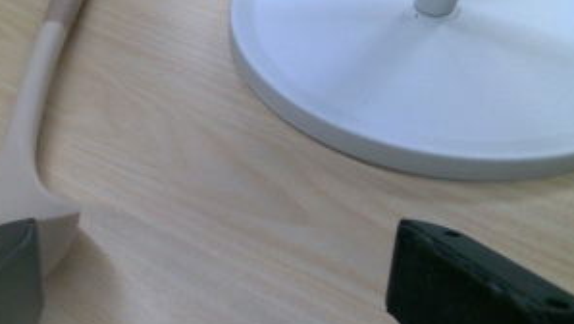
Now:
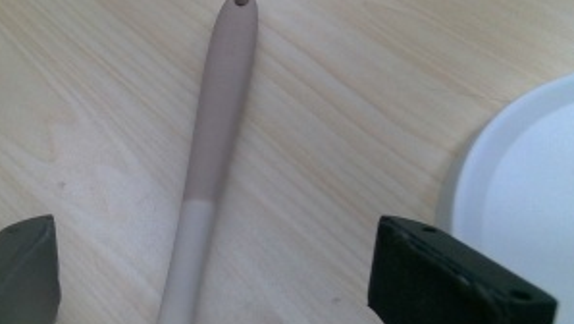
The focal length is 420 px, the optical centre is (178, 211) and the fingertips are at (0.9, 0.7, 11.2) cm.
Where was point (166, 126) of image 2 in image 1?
[36, 10]
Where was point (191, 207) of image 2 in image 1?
[48, 26]
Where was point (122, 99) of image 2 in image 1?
[6, 4]
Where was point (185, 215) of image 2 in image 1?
[43, 31]
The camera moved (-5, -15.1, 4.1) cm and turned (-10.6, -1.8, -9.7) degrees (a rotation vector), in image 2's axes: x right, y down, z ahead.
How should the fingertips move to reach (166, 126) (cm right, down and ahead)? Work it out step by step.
In image 1: (36, 10)
Lens distortion: small
With the camera's turn undone = (36, 10) rotated by (10.6, 1.8, 9.7) degrees = (81, -117)
Shift in y = -117 − 126 = -243 px
Pixels from centre = -117 − 211 = -328 px
Depth = (focal length × move down − pixels from centre × move ahead) / shift = (420 × (-15.1) − (-328) × 4.1) / (-243) = (-6342 − (-1344.8)) / (-243) = -4997.2 / (-243) = 20.6 cm
Right of the camera = (x − centre x) × depth / focal length = (166 − 178) × 20.6 / 420 = -0.6 cm
Down from the camera = (y − centre y) × depth / focal length = (126 − 211) × 20.6 / 420 = -4.2 cm
From the fingertips = (right, down, depth) − fingertips = (-0.6, -4.2, 20.6) − (0.9, 0.7, 11.2) = (-1.5, -4.9, 9.4) cm
Between the fingers? no
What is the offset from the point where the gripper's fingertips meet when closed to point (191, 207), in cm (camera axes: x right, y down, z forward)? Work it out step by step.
In image 1: (48, 26)
Lens distortion: small
With the camera's turn undone = (48, 26) rotated by (10.6, 1.8, 9.7) degrees = (92, -95)
Shift in y = -95 − 207 = -302 px
Pixels from centre = -95 − 211 = -306 px
Depth = (focal length × move down − pixels from centre × move ahead) / shift = (420 × (-15.1) − (-306) × 4.1) / (-302) = (-6342 − (-1254.6)) / (-302) = -5087.4 / (-302) = 16.8 cm
Right of the camera = (x − centre x) × depth / focal length = (191 − 178) × 16.8 / 420 = 0.5 cm
Down from the camera = (y − centre y) × depth / focal length = (207 − 211) × 16.8 / 420 = -0.2 cm
From the fingertips = (right, down, depth) − fingertips = (0.5, -0.2, 16.8) − (0.9, 0.7, 11.2) = (-0.4, -0.9, 5.6) cm
Between the fingers? no
